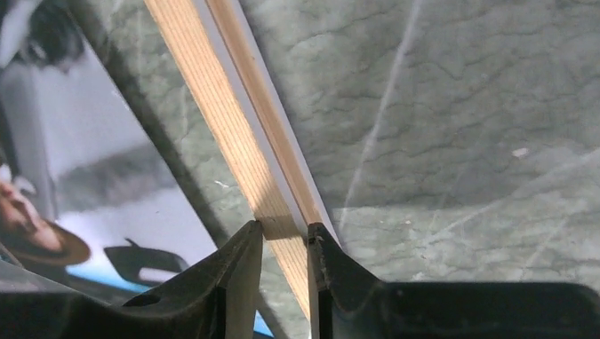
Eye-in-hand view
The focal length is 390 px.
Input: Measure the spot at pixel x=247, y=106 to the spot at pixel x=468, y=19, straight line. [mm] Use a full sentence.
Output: A string stretched from the spot at pixel x=247, y=106 to the spot at pixel x=468, y=19 would measure 74 millimetres.
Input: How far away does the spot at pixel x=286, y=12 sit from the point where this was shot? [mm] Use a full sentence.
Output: Along the camera's viewing axis, the spot at pixel x=286, y=12 is 128 millimetres out.
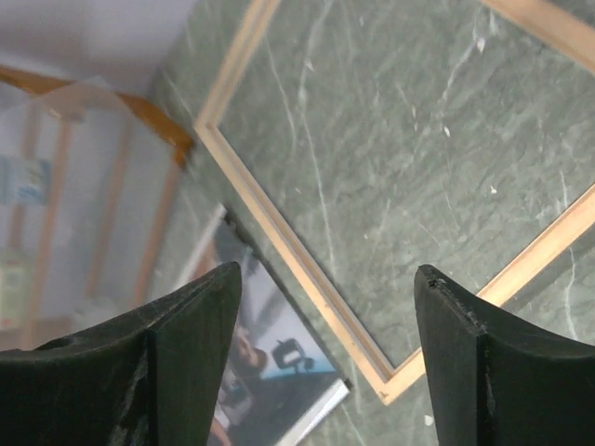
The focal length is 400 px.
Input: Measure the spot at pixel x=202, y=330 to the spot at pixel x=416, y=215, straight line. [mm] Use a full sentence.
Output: A string stretched from the spot at pixel x=202, y=330 to the spot at pixel x=416, y=215 would measure 290 millimetres.
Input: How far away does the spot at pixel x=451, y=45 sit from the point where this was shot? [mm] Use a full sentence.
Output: Along the camera's viewing axis, the spot at pixel x=451, y=45 is 338 millimetres out.
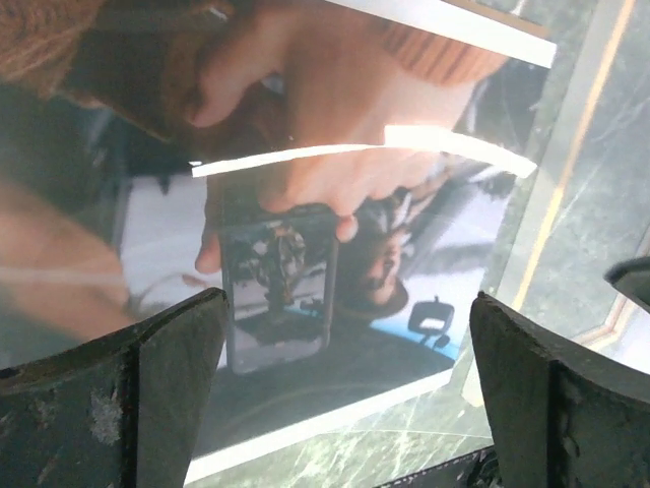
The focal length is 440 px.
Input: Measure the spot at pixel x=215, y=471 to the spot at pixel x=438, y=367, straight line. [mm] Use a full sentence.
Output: A string stretched from the spot at pixel x=215, y=471 to the spot at pixel x=438, y=367 would measure 202 millimetres.
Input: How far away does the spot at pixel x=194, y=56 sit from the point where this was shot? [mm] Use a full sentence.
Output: Along the camera's viewing axis, the spot at pixel x=194, y=56 is 186 millimetres out.
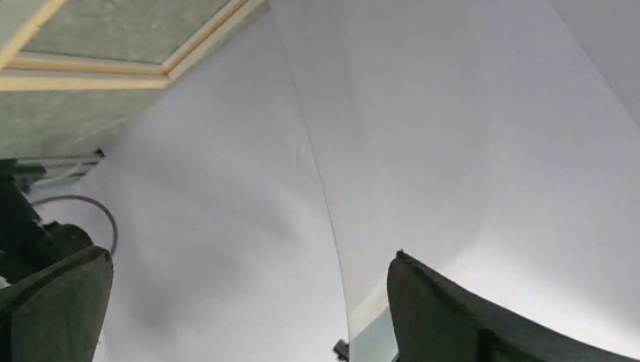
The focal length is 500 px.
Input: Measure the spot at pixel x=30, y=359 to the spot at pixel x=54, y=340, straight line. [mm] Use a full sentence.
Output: A string stretched from the spot at pixel x=30, y=359 to the spot at pixel x=54, y=340 would measure 11 millimetres.
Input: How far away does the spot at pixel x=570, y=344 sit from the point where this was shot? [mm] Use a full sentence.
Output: Along the camera's viewing axis, the spot at pixel x=570, y=344 is 85 millimetres out.
